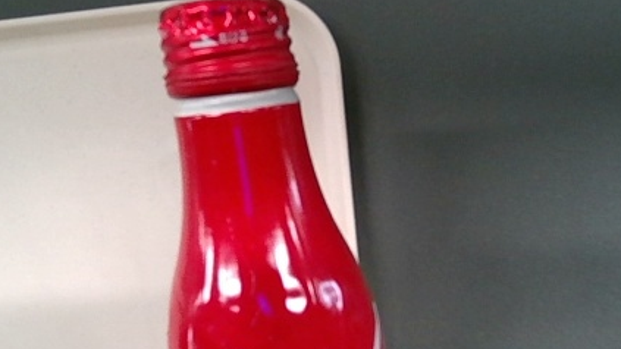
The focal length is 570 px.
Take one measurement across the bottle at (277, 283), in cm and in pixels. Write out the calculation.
Real size ~ 4.0 cm
Opposite edges: (173, 288), (363, 279)
Size in the image = sqrt((363 - 173)**2 + (288 - 279)**2) = 190 px
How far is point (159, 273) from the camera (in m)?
0.250
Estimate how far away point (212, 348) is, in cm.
11.1
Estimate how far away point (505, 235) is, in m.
0.244
